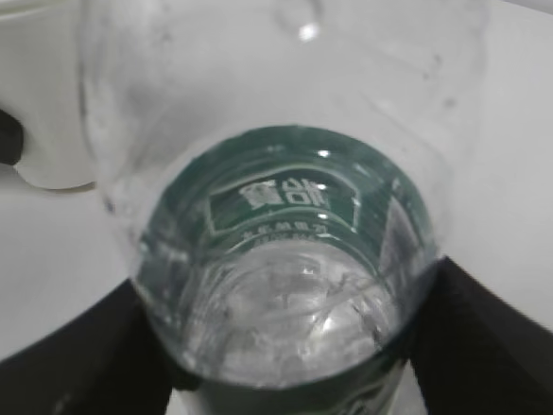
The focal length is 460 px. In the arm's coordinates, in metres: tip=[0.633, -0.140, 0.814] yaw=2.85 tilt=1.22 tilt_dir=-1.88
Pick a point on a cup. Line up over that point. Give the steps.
Cup: pixel (43, 74)
Where the gripper would land: (286, 351)
Gap right in the image ≈ -0.090 m
Gap up in the image ≈ 0.076 m
Image right, in the arm's axes = (cos(yaw), sin(yaw)) = (cos(2.85), sin(2.85)) = (-0.958, 0.287)
Image up, in the arm's axes = (-sin(yaw), cos(yaw)) = (-0.287, -0.958)
Move = gap right × image right + gap up × image up = -0.090 × (-0.958, 0.287) + 0.076 × (-0.287, -0.958) = (0.064, -0.099) m
Goal = tip + move = (0.633, -0.140) + (0.064, -0.099) = (0.697, -0.239) m
Length of the move = √(0.064² + (-0.099)²) = 0.118 m
Lined up to begin with (within 0.02 m)? 0.118 ≥ 0.02, so no
